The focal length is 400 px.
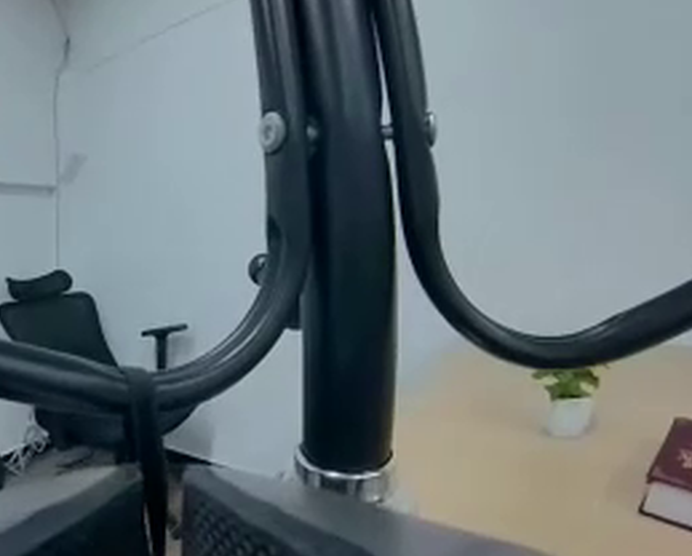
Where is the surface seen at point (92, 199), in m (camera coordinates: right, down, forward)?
(-1.202, -0.403, 1.677)

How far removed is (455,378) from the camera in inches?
38.54

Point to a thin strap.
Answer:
(153, 509)

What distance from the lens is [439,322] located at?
1.393m

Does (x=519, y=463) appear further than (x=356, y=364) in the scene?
Yes

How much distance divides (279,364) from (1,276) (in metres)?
1.353

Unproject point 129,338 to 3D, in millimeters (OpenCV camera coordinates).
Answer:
(-994, 296, 1704)

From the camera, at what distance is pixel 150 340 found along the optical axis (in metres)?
1.677

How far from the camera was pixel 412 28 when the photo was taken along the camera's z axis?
128mm

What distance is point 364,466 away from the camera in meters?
0.132

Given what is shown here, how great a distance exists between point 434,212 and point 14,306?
5.932 feet

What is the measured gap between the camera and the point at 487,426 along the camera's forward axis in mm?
708

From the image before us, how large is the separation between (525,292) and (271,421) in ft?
3.331

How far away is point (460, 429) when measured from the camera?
702mm

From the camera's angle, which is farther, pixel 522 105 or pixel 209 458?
pixel 209 458

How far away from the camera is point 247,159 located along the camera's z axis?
1498 millimetres

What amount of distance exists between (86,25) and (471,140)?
6.262 ft

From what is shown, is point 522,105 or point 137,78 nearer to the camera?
point 522,105
